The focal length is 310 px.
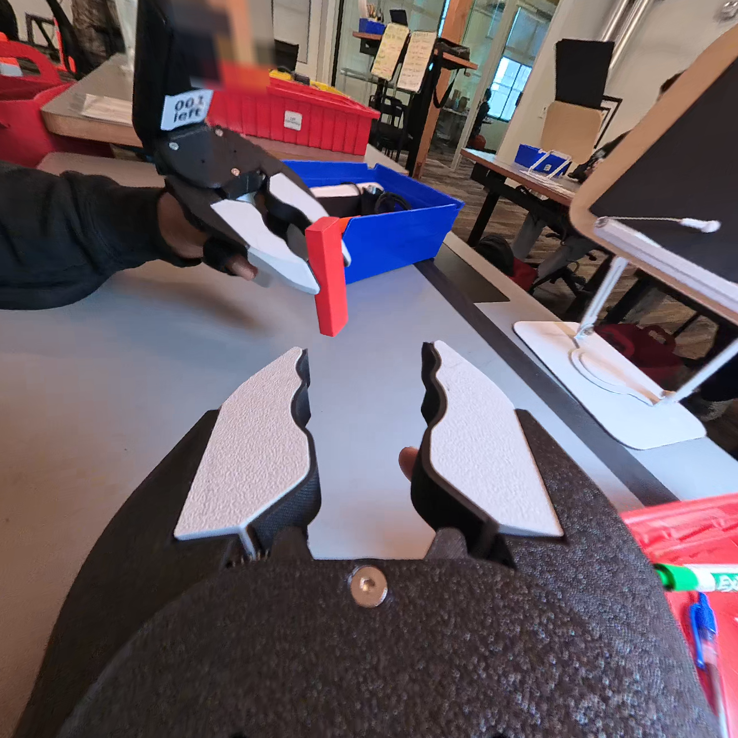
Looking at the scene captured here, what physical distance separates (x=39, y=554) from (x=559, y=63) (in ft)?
7.792

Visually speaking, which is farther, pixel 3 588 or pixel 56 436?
pixel 56 436

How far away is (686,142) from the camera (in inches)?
12.76

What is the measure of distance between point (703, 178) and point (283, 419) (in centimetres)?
46.6

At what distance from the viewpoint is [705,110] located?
318 mm

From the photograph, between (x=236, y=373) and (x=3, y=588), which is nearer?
(x=3, y=588)

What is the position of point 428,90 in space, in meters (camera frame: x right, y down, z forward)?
(0.527, -2.458, 2.730)

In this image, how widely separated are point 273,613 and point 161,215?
0.340 meters

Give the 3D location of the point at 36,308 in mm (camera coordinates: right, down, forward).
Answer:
(-311, -57, 290)

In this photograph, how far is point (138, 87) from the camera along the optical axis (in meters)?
0.199

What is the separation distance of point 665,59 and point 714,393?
4020 mm

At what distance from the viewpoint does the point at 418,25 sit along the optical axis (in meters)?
4.782

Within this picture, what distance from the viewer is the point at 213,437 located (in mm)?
82

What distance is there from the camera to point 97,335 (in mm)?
285

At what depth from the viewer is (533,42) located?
14.269 feet

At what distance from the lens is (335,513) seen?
22.0 cm

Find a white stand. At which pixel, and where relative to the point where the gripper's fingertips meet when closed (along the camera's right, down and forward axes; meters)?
(607, 383), offset (0.311, 0.027, 0.260)

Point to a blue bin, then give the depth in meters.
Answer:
(399,235), 0.455 meters

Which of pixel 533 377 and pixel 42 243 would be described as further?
pixel 533 377
